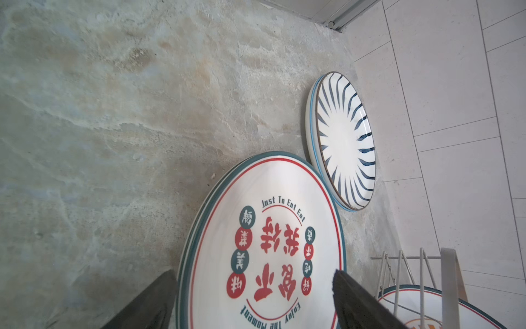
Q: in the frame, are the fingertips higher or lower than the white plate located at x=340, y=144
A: Lower
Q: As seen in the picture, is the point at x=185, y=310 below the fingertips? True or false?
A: True
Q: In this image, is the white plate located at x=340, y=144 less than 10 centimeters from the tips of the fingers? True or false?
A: False
